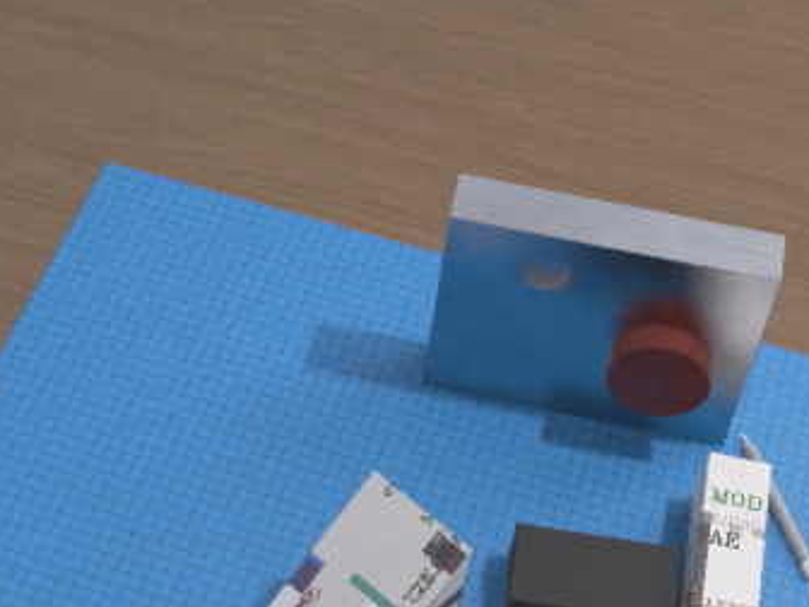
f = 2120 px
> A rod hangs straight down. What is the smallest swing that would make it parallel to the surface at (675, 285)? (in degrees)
About 0 deg.
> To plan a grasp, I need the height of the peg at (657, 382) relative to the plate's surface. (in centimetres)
About 1.7 centimetres.
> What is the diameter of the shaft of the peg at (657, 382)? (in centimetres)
About 5.4 centimetres.
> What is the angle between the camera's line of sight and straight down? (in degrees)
About 43 deg.
